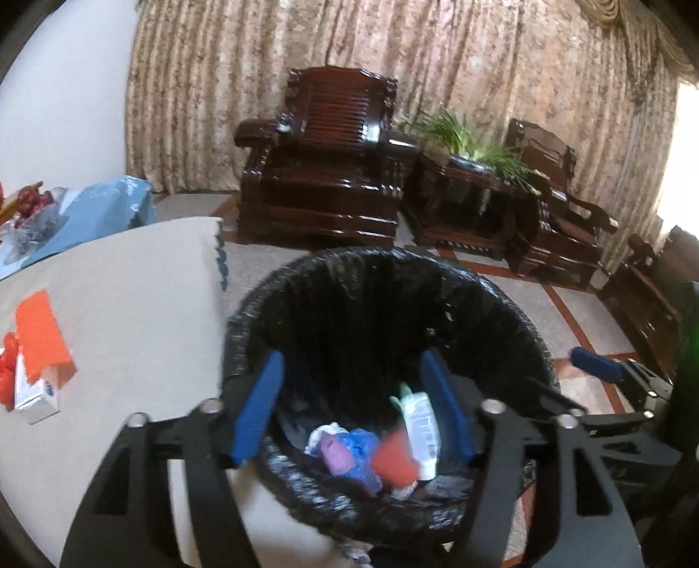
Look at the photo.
**When you look at this photo, can you tell me which of the two, the spot at pixel (460, 368) or the spot at pixel (379, 61), is positioned farther away from the camera that took it?**
spot at pixel (379, 61)

**How far away does the spot at pixel (339, 166) sit from the point where this was shot? I need it in metres. A rough figure will do. Number only.**
1.5

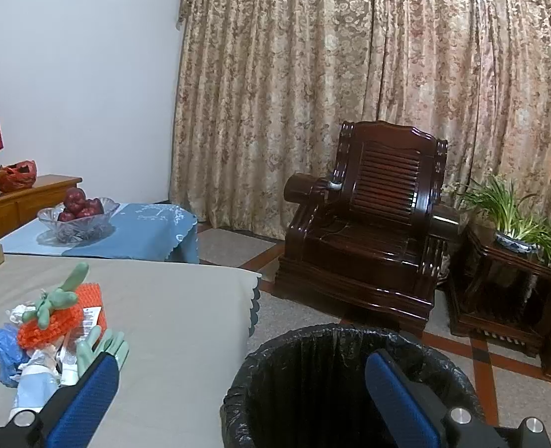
**When you look at this photo, can you tell me which of the two, the spot at pixel (400, 245) or the spot at pixel (26, 419), is positioned farther away from the camera that took it?**
spot at pixel (400, 245)

**How far away does the spot at pixel (437, 224) sit from the point where this was shot? I need it in metres. A rough figure will do. Number only.**
1.2

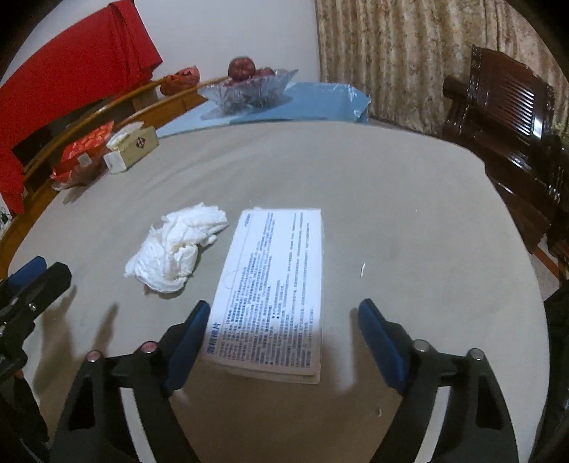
**When you look at this photo, can you tell me which of the two, the spot at pixel (328, 215) or the spot at pixel (335, 124), is positioned farther away from the camera that took it?**
spot at pixel (335, 124)

**How far away does the spot at pixel (303, 115) sit from the point where this was shot? I need it in metres. A rough figure will do. Number only.**
0.4

